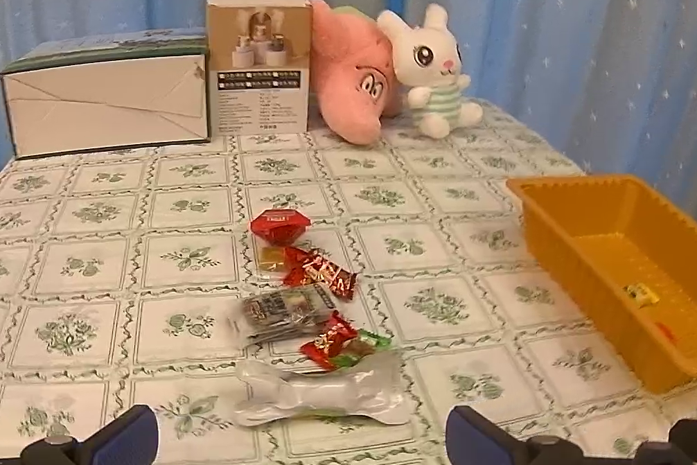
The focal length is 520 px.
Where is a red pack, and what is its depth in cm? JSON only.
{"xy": [280, 224], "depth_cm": 45.1}
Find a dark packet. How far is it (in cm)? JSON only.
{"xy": [283, 311], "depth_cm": 38.7}
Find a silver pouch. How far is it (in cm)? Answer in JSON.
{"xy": [325, 398], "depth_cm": 32.9}
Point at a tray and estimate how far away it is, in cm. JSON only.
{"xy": [560, 195], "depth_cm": 50.1}
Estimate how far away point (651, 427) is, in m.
0.326
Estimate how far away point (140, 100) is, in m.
0.614
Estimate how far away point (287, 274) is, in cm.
45.1
